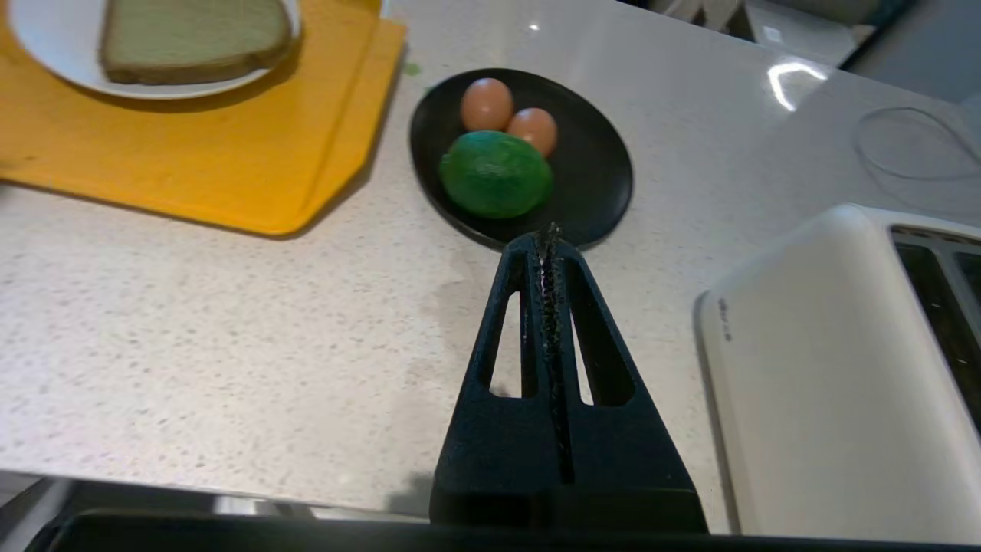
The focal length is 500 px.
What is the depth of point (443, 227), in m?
0.394
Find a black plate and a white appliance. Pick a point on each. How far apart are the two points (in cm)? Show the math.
Black plate: pixel (587, 202), depth ~ 43.0 cm
White appliance: pixel (839, 324), depth ~ 26.9 cm
Difference across the image ~ 14.2 cm
Depth difference = 43.0 - 26.9 = 16.1 cm
Straight-line distance = sqrt(difference across the image**2 + depth difference**2) = sqrt(14.2**2 + 16.1**2) = 21.5 cm
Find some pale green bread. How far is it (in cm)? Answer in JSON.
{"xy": [175, 41], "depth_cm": 38.0}
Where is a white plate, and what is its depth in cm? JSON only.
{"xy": [56, 25], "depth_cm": 37.5}
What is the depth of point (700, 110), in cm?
54.5
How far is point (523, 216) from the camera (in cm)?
40.7
